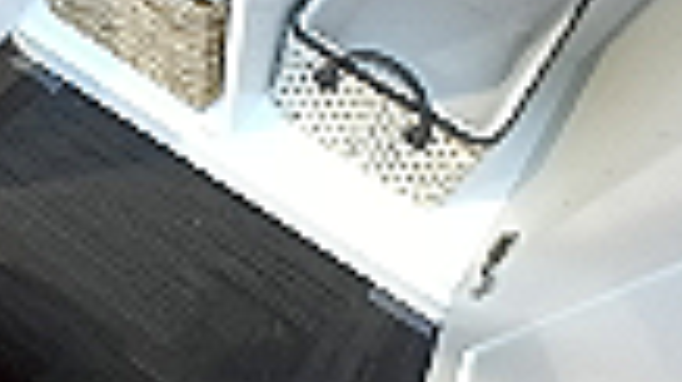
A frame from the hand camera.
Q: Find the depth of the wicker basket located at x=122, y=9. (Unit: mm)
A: 699 mm
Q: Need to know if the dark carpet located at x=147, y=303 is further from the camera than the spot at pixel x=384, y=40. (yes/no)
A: no
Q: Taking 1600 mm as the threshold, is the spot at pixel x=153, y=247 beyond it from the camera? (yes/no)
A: no
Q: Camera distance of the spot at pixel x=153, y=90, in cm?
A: 80.2 cm
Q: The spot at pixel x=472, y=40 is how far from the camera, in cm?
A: 92.3 cm
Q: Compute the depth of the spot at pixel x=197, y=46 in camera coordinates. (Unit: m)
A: 0.674 m
